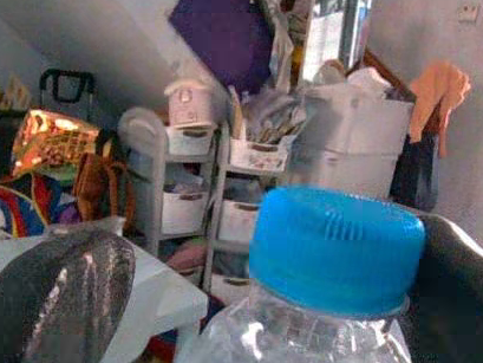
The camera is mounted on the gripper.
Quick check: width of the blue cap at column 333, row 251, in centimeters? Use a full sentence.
A gripper closing on the blue cap at column 333, row 251 needs an opening of about 2.9 centimeters.
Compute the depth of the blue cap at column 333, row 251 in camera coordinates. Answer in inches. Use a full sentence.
The camera sees the blue cap at column 333, row 251 at a depth of 3.1 inches.
